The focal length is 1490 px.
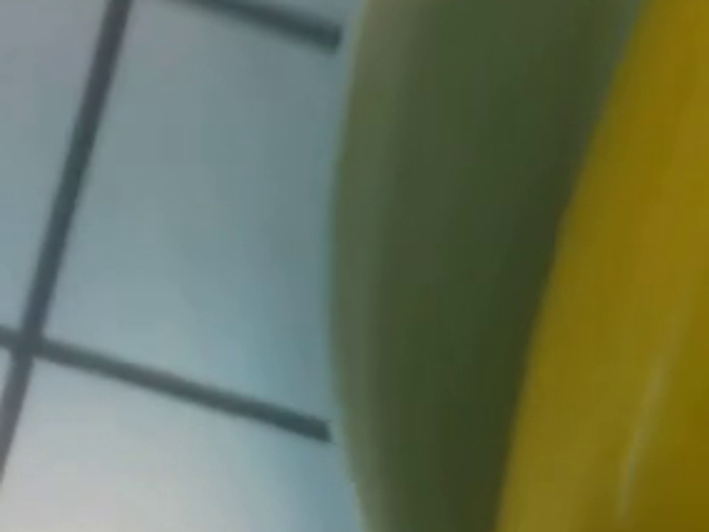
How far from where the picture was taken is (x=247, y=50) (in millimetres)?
166

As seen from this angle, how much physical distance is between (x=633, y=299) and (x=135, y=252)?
0.067 m

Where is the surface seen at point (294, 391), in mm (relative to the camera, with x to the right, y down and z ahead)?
(-7, 15, 174)

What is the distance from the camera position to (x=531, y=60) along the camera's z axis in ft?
0.529

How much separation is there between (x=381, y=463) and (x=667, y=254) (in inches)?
2.20

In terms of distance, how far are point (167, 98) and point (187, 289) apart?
2.2 centimetres

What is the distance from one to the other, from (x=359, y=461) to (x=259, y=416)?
0.052ft

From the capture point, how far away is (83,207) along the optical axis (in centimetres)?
16.7

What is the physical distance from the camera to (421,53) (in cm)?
16.0

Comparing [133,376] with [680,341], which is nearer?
[680,341]

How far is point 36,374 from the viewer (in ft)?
0.556

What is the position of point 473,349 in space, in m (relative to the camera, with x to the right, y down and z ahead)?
(0.013, 0.009, 0.166)

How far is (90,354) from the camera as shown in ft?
0.558

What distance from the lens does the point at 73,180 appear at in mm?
166

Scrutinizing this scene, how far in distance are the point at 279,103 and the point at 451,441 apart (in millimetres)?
42

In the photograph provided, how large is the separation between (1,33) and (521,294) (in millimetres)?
63

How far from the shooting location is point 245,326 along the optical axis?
0.172m

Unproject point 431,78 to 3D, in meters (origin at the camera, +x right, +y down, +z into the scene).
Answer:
(0.008, -0.019, 0.160)

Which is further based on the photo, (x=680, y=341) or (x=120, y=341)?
(x=120, y=341)

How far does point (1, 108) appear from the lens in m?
0.163
